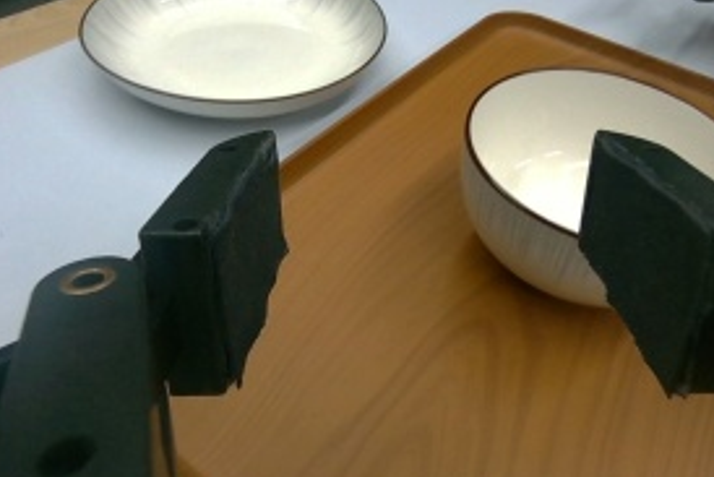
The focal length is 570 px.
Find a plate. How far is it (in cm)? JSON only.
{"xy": [233, 27], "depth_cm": 39.0}
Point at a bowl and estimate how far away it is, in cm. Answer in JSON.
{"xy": [548, 149], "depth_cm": 27.2}
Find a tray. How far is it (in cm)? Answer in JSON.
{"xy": [405, 368], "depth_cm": 22.0}
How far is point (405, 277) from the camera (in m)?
0.251
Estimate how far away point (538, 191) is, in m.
0.268
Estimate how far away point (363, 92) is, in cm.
35.6
